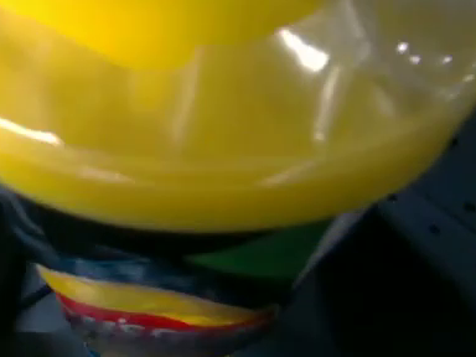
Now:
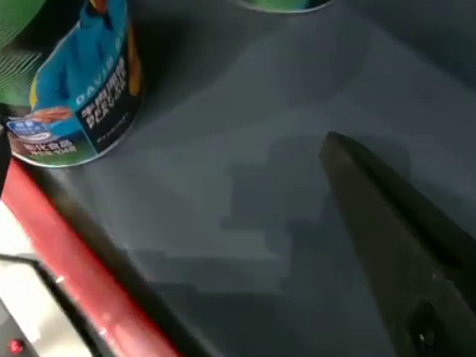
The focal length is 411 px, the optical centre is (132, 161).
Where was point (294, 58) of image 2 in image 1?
out of view
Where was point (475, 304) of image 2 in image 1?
on the gripper
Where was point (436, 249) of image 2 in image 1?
on the gripper
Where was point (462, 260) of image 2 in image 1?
on the gripper
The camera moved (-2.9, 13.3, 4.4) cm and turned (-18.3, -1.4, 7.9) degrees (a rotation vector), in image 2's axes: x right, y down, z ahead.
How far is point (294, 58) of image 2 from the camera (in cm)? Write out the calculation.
Match in image 1: out of view, so can't triangulate
Depth by eye ≈ 16.2 cm
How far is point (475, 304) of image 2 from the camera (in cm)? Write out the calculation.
Match in image 1: it moves with the camera, so can't triangulate
Depth by eye ≈ 6.8 cm
